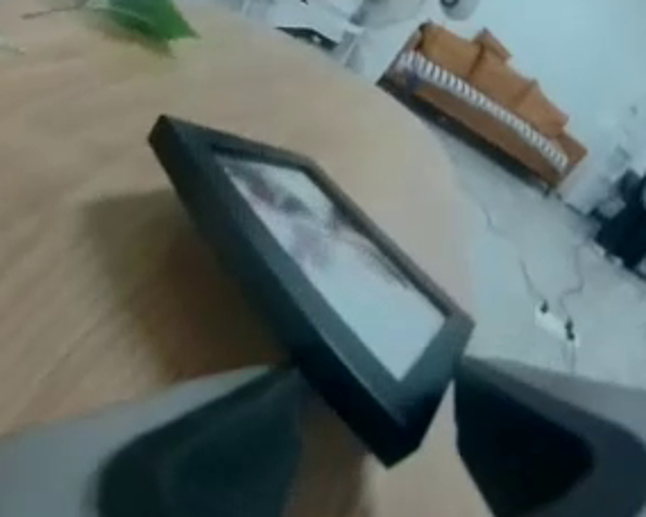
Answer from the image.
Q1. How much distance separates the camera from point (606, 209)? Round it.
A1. 269 cm

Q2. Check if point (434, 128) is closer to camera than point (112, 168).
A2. Nope

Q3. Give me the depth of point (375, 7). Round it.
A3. 121 cm

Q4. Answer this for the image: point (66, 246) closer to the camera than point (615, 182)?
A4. Yep

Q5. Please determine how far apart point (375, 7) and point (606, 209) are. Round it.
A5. 307 cm

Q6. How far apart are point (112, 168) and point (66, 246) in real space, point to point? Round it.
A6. 5 cm

